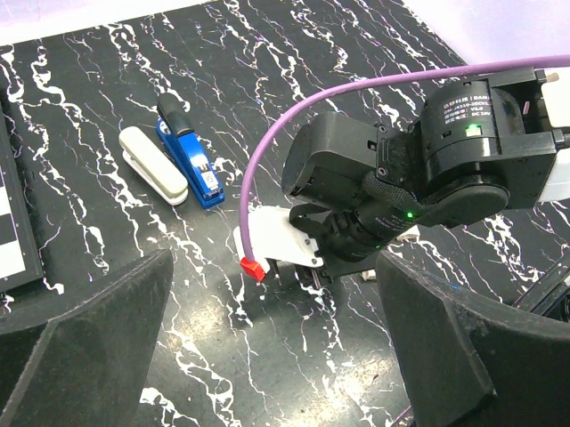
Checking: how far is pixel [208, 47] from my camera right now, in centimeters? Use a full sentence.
Pixel [208, 47] has a depth from the camera of 58.3 cm.
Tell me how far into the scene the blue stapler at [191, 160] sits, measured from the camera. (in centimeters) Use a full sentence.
The image puts the blue stapler at [191, 160] at a depth of 43.1 cm.
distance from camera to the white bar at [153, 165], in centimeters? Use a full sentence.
In this image, the depth of the white bar at [153, 165] is roughly 41.7 cm.
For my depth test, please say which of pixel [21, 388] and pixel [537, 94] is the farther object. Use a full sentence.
Checking pixel [21, 388] against pixel [537, 94], the farther from the camera turns out to be pixel [537, 94].
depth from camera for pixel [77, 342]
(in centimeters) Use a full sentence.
The camera sees pixel [77, 342] at a depth of 7.9 cm.
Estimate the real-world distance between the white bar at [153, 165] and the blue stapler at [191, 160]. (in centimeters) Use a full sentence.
The estimated distance from the blue stapler at [191, 160] to the white bar at [153, 165] is 4.5 cm.
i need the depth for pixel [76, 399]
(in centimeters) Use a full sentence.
Pixel [76, 399] is at a depth of 7.9 cm.
